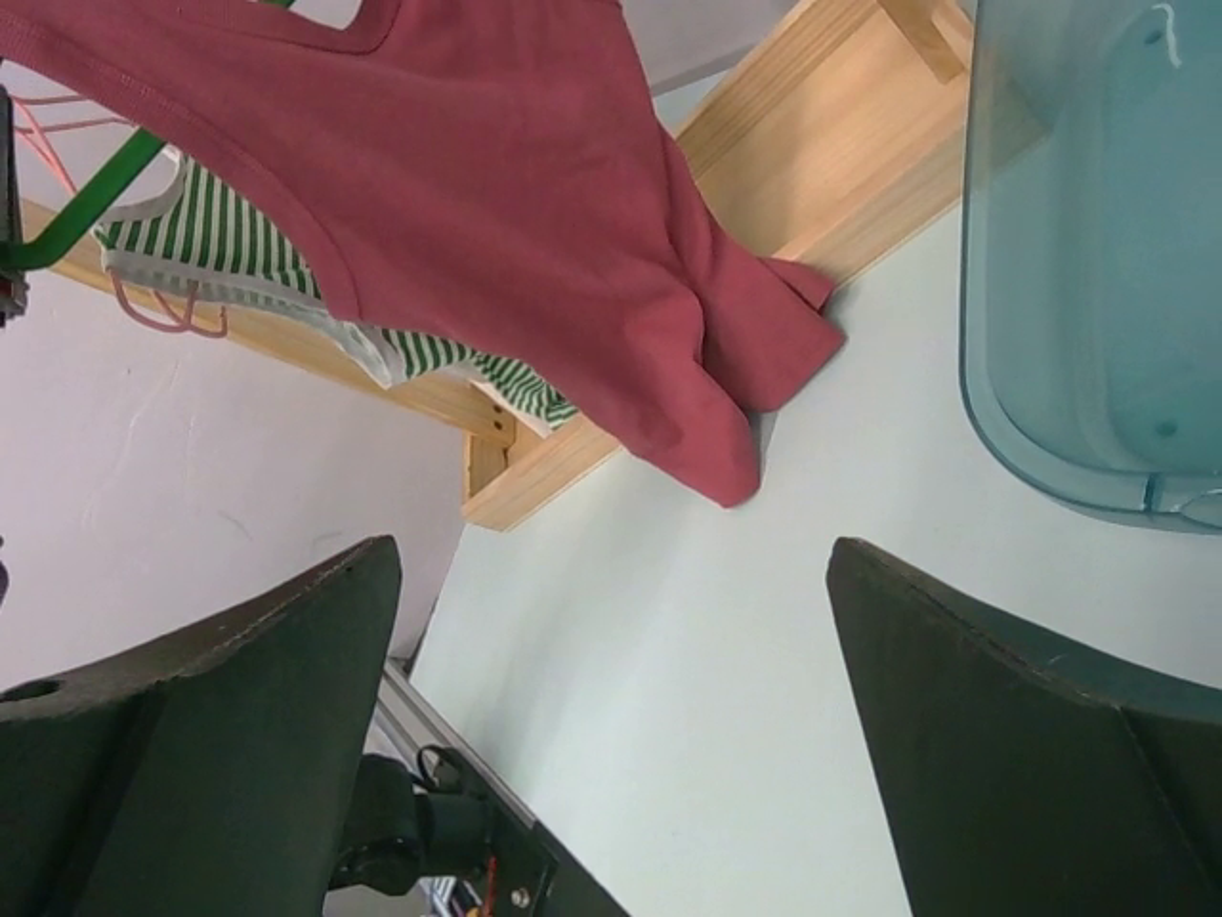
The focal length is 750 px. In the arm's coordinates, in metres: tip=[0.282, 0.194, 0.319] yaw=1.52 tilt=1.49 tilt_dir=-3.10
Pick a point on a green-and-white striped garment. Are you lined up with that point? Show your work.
Green-and-white striped garment: at (201, 237)
Spot straight below the gripper: (1136, 746)
Gap right in the image ≈ -0.296 m
Gap up in the image ≈ 0.288 m
Image right, in the arm's axes = (cos(yaw), sin(yaw)) = (cos(1.52), sin(1.52)) = (0.051, 0.999)
Image up, in the arm's axes = (-sin(yaw), cos(yaw)) = (-0.999, 0.051)
Move = gap right × image right + gap up × image up = -0.296 × (0.051, 0.999) + 0.288 × (-0.999, 0.051) = (-0.303, -0.281) m
Target = tip + move = (0.282, 0.194) + (-0.303, -0.281) = (-0.021, -0.087) m
Distance to move = √((-0.303)² + (-0.281)²) = 0.413 m
Lined up (within 0.02 m)? 0.413 ≥ 0.02, so no
